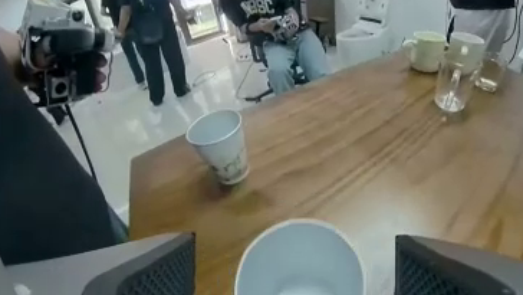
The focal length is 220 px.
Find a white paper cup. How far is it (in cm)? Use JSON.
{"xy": [223, 159], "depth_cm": 26.7}
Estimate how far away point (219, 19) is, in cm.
443.7
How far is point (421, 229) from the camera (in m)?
0.21
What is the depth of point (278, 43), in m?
1.43
